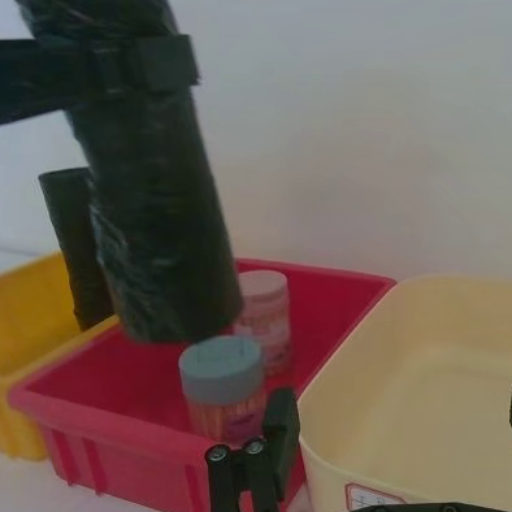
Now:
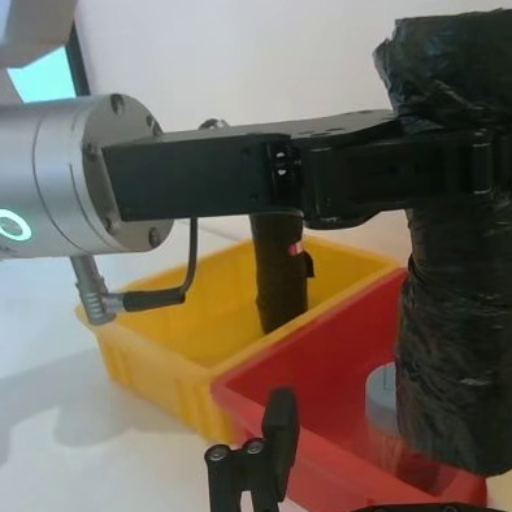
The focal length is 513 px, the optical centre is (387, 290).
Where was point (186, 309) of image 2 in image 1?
out of view
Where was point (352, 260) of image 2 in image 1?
hidden
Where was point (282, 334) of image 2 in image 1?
[98, 330]
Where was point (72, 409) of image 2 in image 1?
out of view
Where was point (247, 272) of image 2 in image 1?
[63, 285]
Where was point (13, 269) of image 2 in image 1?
out of view
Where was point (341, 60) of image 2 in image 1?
hidden
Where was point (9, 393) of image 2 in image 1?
out of view
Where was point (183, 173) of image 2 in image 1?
out of view
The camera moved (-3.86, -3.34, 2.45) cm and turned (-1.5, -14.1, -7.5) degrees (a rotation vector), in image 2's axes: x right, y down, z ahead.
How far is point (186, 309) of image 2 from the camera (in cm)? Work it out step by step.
Match in image 1: out of view, so can't triangulate
Estimated depth ≈ 49.7 cm
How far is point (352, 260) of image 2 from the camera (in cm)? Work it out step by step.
Match in image 1: hidden, so can't triangulate
Estimated depth ≈ 52.1 cm
